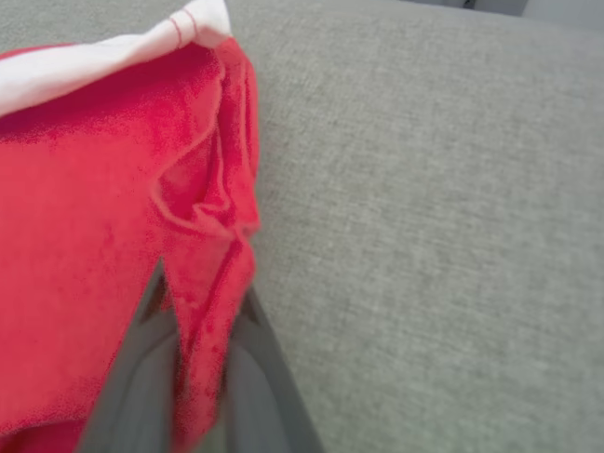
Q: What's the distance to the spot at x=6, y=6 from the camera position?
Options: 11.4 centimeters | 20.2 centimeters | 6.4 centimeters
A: 20.2 centimeters
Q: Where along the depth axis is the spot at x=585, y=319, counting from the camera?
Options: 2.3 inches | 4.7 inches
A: 4.7 inches
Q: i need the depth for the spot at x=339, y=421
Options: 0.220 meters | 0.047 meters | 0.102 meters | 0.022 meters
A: 0.102 meters
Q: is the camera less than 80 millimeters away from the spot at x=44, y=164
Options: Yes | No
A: No
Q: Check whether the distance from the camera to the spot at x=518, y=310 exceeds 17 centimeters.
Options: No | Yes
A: No
